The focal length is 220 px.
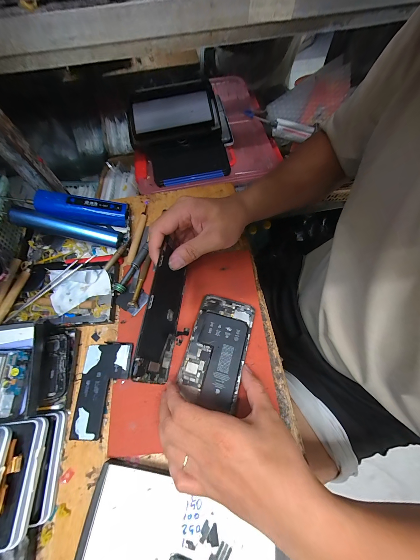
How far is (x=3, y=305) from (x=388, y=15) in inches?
23.21

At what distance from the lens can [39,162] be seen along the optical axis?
1.023 feet

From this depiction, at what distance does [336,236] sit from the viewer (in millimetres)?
315

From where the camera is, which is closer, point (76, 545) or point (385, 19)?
point (76, 545)

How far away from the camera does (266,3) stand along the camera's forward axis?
0.715ft

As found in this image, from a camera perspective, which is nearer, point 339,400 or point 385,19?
point 385,19

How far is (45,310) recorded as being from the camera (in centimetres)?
31.6

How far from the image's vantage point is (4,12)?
0.676 feet

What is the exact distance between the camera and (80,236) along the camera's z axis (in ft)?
1.097

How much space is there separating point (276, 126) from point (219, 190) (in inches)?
10.82

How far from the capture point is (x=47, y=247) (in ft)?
1.188

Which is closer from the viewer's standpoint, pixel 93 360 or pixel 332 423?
pixel 93 360

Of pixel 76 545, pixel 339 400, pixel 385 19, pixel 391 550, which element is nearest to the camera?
pixel 391 550

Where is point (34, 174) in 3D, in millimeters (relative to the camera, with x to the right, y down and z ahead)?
(-251, -151, 309)

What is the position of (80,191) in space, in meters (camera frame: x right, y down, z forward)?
(-0.331, -0.227, 0.551)

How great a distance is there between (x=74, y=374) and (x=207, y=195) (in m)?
0.356

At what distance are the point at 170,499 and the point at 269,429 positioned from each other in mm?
138

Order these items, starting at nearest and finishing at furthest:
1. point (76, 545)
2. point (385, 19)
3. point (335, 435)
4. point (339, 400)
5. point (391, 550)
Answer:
point (391, 550), point (76, 545), point (385, 19), point (335, 435), point (339, 400)

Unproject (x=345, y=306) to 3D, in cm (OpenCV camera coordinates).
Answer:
(20.0, 3.9, 31.6)

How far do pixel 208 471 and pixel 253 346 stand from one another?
139 mm

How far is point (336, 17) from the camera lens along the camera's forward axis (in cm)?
23.6

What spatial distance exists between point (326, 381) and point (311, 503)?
10.36 inches

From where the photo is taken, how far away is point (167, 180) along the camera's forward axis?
1.476 feet
